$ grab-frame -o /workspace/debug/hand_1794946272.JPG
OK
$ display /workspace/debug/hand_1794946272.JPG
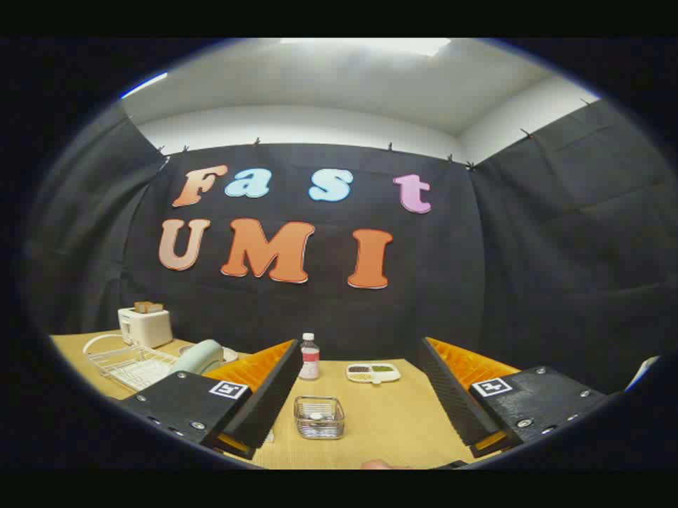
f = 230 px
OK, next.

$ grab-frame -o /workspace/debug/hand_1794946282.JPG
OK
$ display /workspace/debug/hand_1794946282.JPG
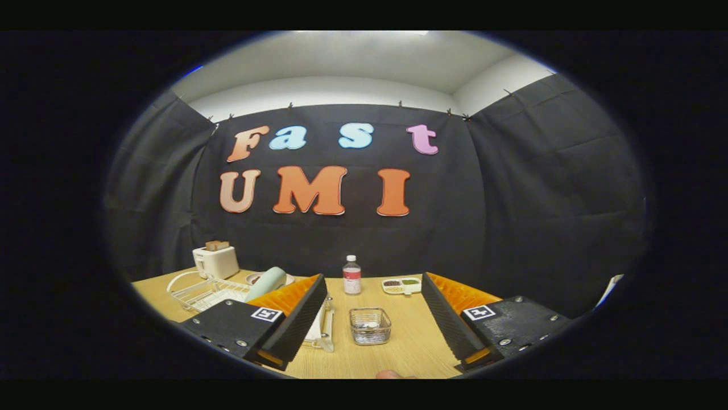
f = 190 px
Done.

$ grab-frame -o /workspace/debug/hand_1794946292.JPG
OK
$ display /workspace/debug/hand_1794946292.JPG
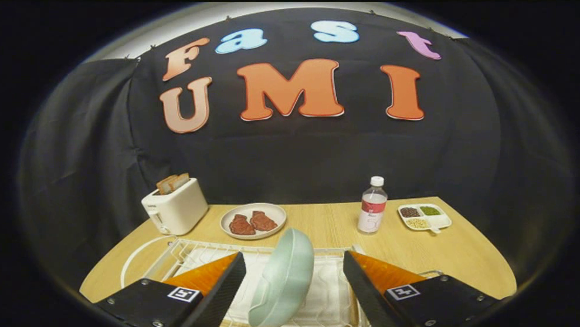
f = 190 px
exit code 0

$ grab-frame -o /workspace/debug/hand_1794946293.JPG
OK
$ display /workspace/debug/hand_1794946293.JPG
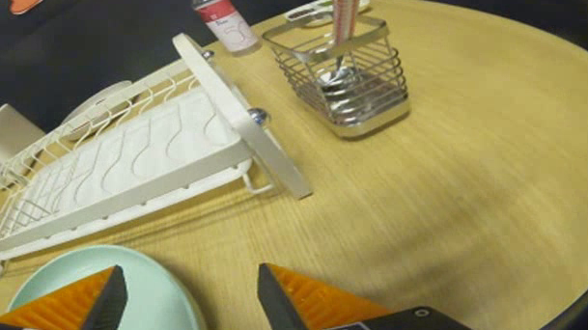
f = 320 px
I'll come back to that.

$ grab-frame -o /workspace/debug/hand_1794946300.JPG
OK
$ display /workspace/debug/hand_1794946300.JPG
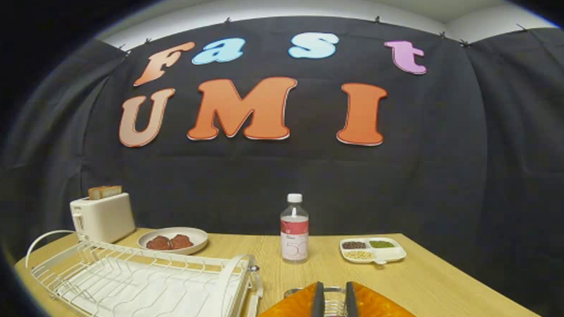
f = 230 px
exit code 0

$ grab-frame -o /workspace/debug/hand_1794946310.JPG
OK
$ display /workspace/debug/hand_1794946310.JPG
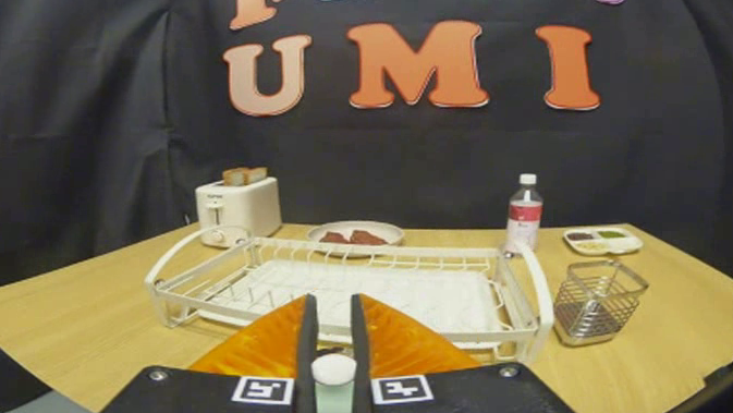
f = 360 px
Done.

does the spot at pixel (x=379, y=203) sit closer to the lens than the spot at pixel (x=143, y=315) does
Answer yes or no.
No
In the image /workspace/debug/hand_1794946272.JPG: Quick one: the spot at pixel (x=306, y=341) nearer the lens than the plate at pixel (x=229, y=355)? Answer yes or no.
Yes
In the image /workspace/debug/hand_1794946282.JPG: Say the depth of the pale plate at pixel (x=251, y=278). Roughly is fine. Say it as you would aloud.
Sixty-one centimetres
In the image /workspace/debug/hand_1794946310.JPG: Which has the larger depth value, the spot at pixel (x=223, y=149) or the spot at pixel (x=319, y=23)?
The spot at pixel (x=223, y=149)
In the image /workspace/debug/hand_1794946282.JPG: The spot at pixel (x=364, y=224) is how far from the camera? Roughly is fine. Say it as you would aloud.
Eighty-six centimetres
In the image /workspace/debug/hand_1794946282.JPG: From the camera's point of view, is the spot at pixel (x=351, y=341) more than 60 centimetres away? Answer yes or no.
No
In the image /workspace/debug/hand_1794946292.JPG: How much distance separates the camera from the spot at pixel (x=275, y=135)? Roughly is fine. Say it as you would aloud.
Sixty-seven centimetres
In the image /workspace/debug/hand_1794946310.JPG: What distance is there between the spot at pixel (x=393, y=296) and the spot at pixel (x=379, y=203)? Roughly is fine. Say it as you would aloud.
Forty-six centimetres
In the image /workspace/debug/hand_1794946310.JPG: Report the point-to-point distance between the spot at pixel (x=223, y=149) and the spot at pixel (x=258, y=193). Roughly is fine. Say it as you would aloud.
Forty centimetres
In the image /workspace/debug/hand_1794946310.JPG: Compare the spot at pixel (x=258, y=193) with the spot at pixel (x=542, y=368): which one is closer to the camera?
The spot at pixel (x=542, y=368)
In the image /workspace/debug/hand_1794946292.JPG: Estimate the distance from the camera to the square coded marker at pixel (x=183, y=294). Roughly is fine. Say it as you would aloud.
Six centimetres
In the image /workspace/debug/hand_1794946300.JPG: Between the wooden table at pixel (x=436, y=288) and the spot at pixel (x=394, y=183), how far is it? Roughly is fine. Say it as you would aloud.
Forty-five centimetres
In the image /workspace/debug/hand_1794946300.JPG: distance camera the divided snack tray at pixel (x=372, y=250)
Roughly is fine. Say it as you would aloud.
Forty-nine centimetres
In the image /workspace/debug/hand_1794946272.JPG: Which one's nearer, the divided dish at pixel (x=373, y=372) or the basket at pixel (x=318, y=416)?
The basket
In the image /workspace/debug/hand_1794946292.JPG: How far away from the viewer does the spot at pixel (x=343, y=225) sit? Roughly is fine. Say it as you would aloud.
Fifty-one centimetres
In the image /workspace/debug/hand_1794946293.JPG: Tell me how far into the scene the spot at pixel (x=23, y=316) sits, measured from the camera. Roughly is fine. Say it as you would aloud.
Seven centimetres
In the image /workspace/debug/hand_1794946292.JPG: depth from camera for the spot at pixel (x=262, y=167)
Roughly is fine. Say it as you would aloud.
Seventy centimetres
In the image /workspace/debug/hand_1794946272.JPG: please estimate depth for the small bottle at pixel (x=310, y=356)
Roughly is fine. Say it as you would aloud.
Fifty-four centimetres
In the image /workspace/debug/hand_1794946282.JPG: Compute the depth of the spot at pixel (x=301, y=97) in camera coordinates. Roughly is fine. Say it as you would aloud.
One hundred eleven centimetres
